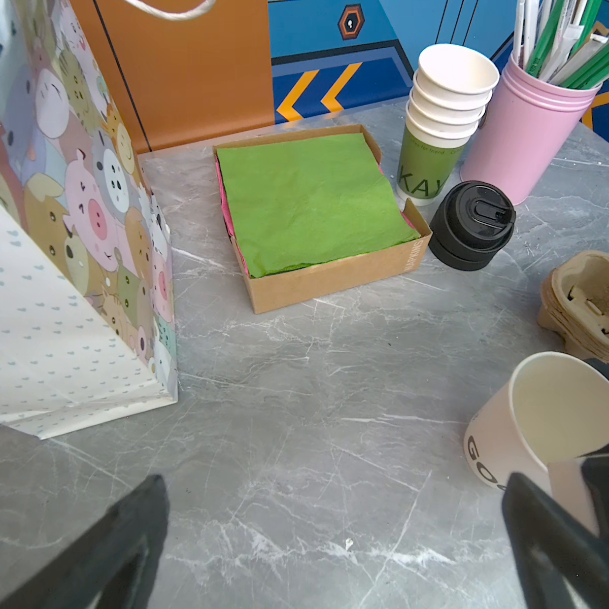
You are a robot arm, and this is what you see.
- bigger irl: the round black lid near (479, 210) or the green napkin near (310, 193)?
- The green napkin
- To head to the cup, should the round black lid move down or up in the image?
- Down
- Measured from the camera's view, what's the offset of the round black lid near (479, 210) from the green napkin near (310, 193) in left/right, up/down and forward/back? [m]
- Right: 0.197 m / down: 0.020 m / back: 0.008 m
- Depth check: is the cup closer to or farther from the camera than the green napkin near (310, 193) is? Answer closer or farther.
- Closer
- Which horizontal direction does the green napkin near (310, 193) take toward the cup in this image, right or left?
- Right
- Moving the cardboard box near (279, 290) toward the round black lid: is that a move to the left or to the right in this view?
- Right
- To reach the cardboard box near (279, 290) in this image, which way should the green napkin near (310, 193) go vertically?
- Down
